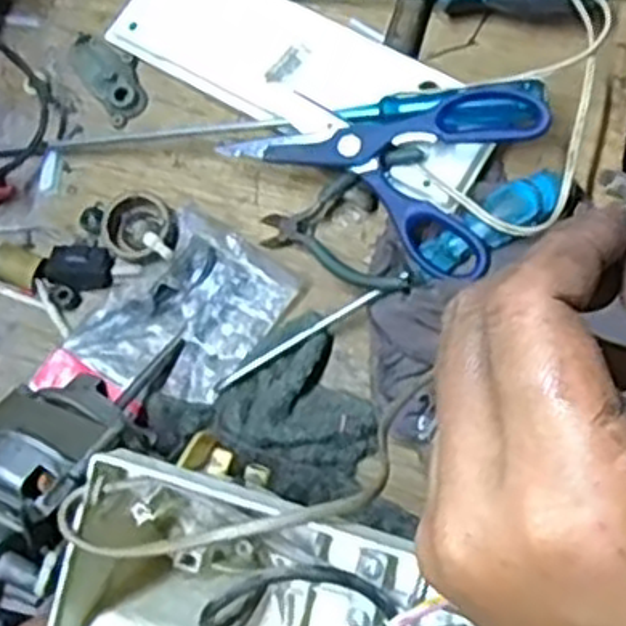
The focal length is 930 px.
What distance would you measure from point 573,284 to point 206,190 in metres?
0.474

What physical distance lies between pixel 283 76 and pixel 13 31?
211 mm

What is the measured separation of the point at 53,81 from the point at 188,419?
26.9cm

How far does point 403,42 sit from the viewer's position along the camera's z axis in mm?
646

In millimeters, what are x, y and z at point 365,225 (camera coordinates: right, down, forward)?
(35, -59, 620)

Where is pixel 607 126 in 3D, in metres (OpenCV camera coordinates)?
(0.203, -0.129, 0.632)

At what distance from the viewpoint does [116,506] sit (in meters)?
0.375

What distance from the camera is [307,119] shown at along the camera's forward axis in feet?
1.952

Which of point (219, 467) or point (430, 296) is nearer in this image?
point (219, 467)

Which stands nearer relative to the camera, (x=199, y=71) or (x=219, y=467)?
(x=219, y=467)

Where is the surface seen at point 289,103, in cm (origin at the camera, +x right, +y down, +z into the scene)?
(-1.5, -13.6, 59.7)

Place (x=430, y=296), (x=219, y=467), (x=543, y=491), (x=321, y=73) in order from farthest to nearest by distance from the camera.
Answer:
(x=321, y=73) > (x=430, y=296) > (x=219, y=467) > (x=543, y=491)

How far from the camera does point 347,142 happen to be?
0.582 m

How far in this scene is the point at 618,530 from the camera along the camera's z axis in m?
0.167

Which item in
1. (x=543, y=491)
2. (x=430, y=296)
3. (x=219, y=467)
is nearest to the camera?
(x=543, y=491)

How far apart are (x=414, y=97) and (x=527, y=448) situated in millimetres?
445

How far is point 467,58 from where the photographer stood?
2.136 ft

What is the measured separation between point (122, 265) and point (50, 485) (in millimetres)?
181

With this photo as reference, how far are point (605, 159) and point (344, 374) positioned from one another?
233mm

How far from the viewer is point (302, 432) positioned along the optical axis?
22.32 inches

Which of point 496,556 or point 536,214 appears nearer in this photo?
point 496,556

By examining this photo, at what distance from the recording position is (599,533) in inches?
6.57

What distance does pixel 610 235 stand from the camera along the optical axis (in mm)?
197
